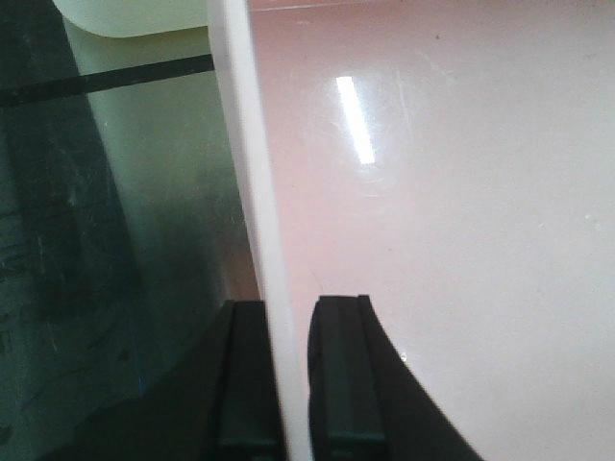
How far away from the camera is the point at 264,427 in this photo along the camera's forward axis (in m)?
0.076

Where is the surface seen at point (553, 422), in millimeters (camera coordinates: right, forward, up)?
(104, 193, -86)

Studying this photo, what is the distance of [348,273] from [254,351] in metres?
0.114

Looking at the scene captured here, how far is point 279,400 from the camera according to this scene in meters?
0.081

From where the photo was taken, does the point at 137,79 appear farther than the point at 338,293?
Yes

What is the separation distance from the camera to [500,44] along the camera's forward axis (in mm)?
221

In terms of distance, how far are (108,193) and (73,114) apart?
0.069m

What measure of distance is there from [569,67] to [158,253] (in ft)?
0.799

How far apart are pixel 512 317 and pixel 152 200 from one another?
219 millimetres

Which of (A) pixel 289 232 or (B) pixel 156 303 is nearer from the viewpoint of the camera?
(A) pixel 289 232

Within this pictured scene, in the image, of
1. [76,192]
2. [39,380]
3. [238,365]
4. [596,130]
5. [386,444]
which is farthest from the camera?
[76,192]

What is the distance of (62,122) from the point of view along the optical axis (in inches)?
12.84

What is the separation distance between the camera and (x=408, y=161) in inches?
8.28

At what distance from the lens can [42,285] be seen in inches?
10.84

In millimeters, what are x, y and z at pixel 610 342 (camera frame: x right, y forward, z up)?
(136, 207, -58)

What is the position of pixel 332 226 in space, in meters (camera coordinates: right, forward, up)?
(0.015, 0.206, -0.007)

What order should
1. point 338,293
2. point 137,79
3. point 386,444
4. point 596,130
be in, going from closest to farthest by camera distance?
point 386,444 < point 338,293 < point 596,130 < point 137,79

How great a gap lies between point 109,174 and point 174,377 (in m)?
0.257

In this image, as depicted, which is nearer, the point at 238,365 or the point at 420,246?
the point at 238,365

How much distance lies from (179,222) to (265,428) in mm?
239

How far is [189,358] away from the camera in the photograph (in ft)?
0.288

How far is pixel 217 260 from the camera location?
0.295m

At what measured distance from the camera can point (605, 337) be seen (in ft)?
0.679
